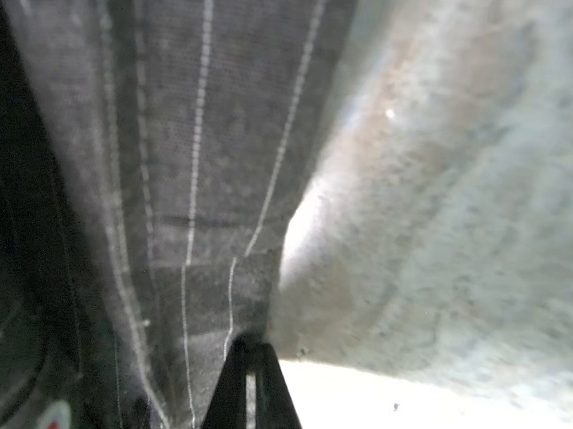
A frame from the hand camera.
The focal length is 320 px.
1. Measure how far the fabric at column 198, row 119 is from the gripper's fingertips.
It's 7.2 cm.
